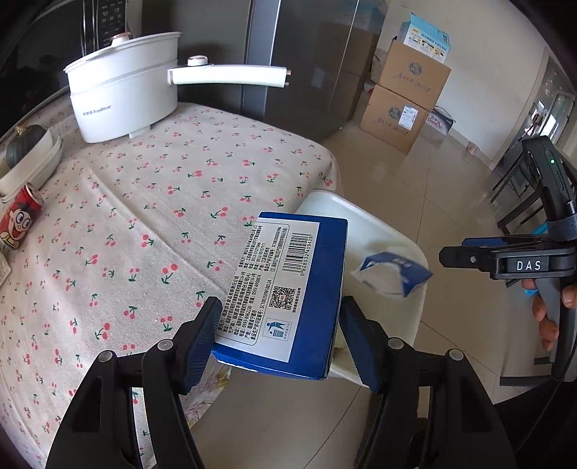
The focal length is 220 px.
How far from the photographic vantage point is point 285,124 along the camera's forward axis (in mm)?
549

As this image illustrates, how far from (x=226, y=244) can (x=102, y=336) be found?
5.32 inches

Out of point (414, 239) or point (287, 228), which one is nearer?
point (287, 228)

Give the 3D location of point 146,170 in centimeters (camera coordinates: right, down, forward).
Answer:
(-17.5, -9.5, 23.7)

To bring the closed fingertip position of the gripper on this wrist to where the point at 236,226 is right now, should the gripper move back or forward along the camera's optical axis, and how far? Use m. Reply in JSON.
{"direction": "forward", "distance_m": 0.070}

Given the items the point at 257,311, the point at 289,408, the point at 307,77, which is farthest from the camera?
the point at 307,77

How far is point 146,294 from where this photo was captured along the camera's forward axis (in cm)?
14.8

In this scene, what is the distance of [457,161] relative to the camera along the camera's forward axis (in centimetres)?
137.7

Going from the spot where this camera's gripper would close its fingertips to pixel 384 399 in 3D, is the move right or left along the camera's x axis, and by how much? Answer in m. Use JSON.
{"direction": "right", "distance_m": 0.031}

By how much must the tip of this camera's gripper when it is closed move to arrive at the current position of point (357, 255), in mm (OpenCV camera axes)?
(133, -14, 240)

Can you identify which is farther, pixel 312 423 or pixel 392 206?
pixel 392 206

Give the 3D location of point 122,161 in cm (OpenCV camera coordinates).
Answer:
(-23.3, -12.0, 24.5)

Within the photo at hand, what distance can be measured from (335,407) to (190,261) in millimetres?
437

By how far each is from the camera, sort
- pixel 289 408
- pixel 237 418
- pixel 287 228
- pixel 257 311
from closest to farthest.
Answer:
pixel 257 311 → pixel 287 228 → pixel 237 418 → pixel 289 408

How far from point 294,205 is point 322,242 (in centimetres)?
11.8

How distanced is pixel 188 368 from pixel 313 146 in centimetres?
32.5

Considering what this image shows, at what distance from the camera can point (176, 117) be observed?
33.4 centimetres

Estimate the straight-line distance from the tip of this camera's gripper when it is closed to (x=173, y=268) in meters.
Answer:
0.10

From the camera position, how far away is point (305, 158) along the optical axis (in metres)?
0.28

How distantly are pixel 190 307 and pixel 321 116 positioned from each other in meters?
0.80

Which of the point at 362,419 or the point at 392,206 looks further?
the point at 392,206

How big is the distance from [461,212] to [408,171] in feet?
1.24

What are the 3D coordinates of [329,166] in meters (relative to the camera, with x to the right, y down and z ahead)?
(0.067, -0.110, 0.299)

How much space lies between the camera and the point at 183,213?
0.20 metres

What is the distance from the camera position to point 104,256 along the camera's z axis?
159 mm

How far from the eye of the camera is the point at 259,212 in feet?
0.70

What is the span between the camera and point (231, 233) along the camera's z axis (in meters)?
0.20
